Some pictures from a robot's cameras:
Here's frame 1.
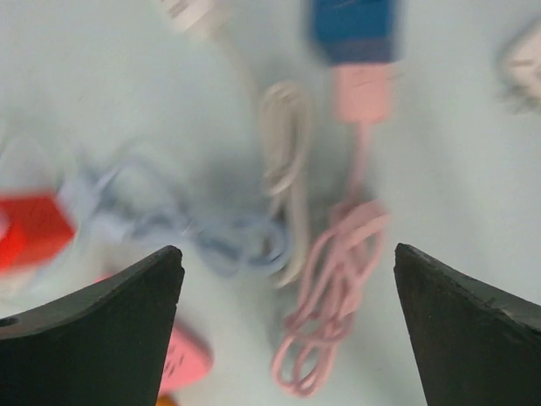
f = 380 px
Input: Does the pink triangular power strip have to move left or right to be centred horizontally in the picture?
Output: right
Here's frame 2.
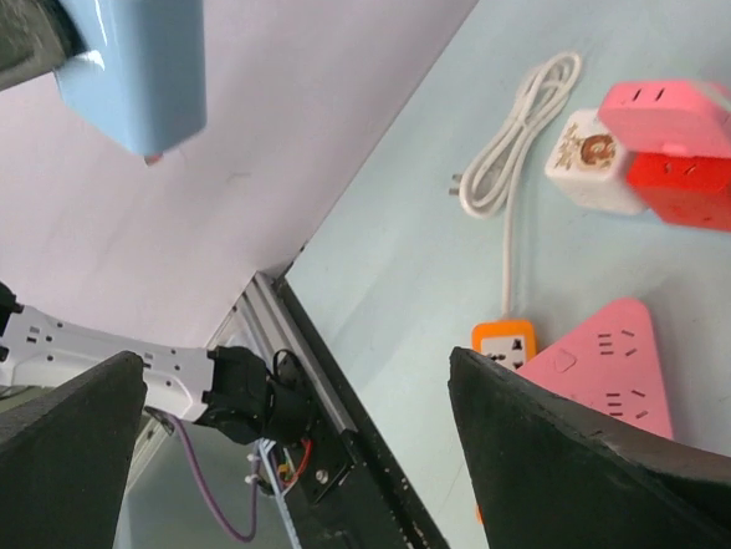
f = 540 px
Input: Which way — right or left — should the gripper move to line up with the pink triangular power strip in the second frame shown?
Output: right
